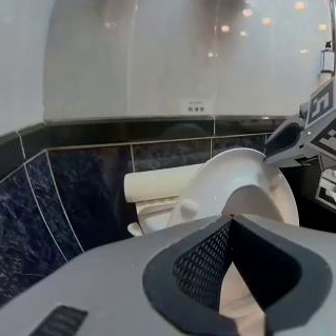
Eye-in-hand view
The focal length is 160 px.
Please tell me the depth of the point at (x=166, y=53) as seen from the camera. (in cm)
It's roughly 35.6cm from the lens.
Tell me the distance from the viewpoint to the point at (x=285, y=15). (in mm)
Its depth is about 310mm.
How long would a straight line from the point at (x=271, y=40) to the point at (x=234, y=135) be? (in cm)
Around 37.7cm.
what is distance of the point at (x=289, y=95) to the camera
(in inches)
The camera is 17.6in from the point at (x=289, y=95).
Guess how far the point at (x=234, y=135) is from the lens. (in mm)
About 477mm.
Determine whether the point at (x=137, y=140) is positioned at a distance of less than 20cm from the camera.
No.
